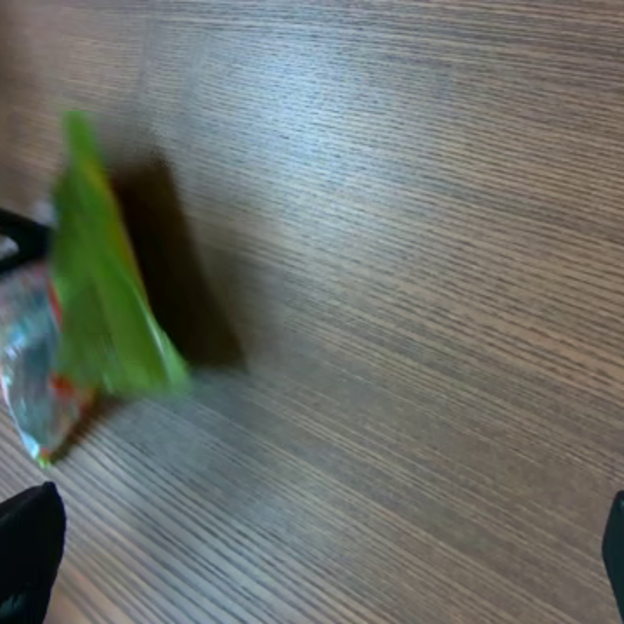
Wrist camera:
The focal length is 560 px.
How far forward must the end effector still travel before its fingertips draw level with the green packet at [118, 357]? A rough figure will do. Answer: 18 cm
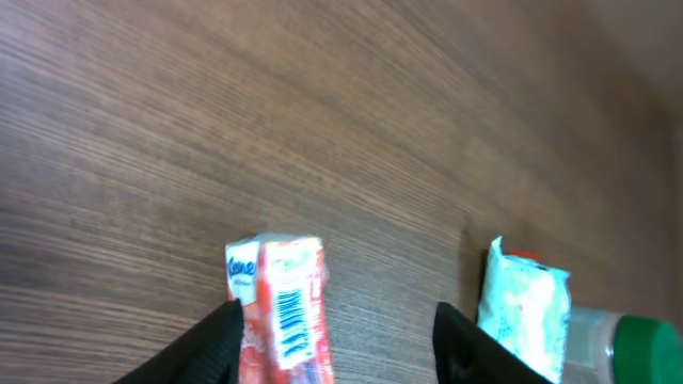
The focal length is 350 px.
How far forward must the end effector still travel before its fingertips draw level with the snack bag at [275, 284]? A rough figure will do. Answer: 3 cm
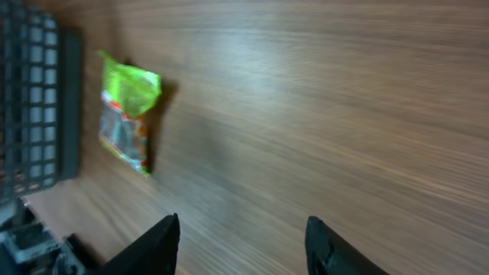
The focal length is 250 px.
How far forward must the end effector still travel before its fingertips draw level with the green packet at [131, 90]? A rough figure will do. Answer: 27 cm
